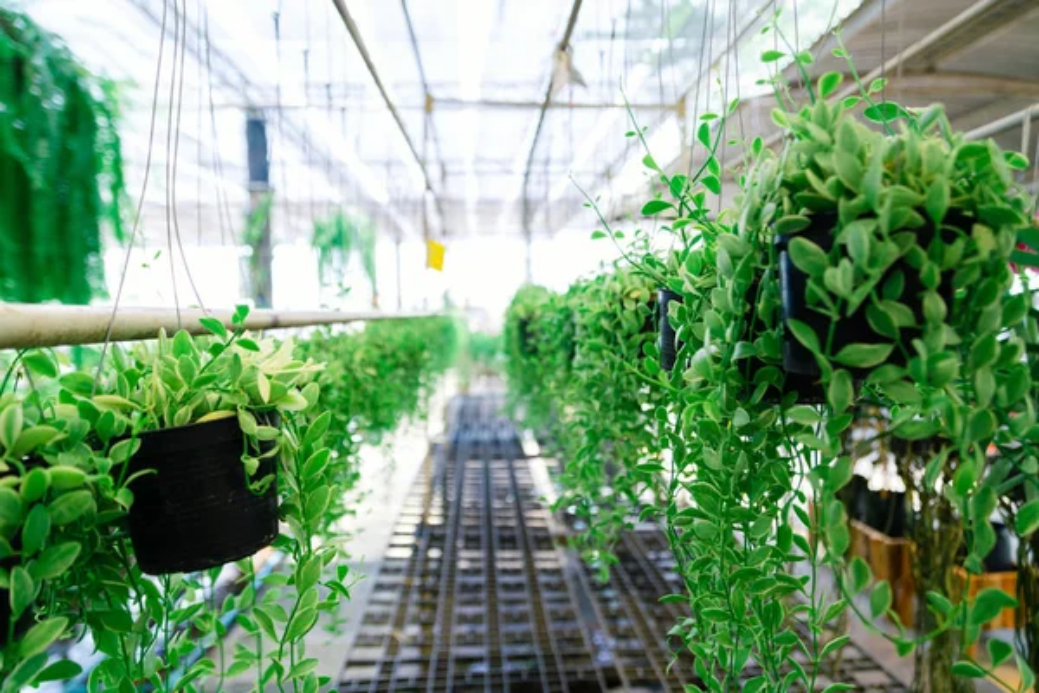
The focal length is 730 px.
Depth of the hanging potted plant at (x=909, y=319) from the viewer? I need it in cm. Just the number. 58.5
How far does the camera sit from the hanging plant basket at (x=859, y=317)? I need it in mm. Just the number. 619
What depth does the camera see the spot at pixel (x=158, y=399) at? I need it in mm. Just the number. 666
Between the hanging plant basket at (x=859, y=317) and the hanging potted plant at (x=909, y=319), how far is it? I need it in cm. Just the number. 4.2
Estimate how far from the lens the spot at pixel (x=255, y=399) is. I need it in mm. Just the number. 694
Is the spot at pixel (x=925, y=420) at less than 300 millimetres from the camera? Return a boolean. False
